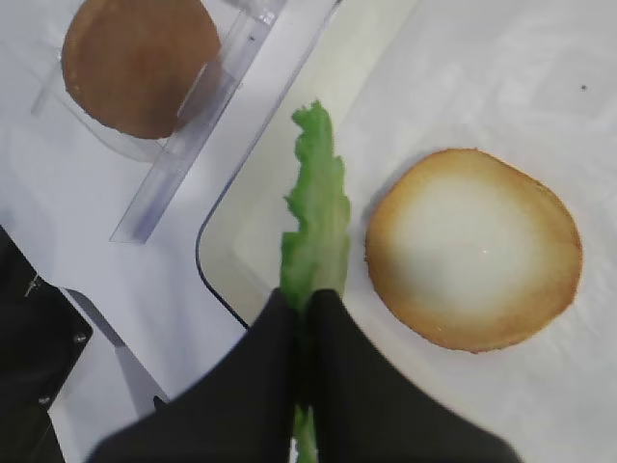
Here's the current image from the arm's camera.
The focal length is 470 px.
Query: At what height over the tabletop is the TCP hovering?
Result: 148 mm
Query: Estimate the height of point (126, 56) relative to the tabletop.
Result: 75 mm
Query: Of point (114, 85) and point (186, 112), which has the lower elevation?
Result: Point (186, 112)
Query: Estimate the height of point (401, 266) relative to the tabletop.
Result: 22 mm
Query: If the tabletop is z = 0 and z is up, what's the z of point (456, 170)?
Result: 22 mm
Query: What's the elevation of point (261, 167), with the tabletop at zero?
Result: 16 mm
